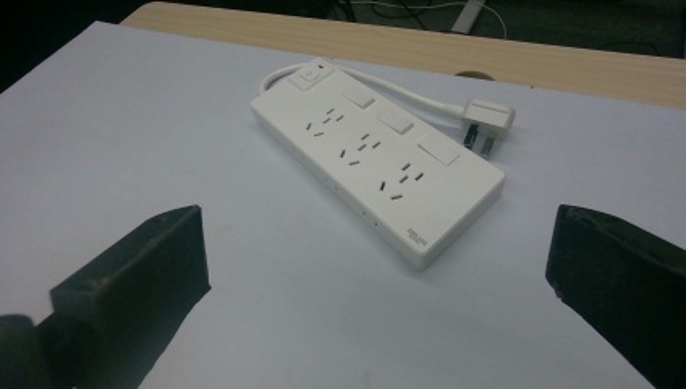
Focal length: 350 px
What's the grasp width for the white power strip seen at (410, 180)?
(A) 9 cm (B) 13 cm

(A)

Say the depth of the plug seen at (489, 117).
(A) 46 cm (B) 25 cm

(B)

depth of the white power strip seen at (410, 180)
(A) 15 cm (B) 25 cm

(B)

